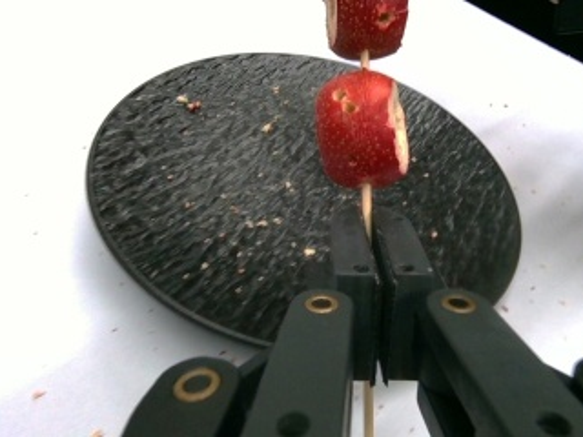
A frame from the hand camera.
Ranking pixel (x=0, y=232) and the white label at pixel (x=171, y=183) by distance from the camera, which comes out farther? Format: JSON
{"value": null}
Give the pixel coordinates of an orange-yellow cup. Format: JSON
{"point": null}
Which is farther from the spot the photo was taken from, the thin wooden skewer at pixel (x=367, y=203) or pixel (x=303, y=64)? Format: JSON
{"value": "pixel (x=303, y=64)"}
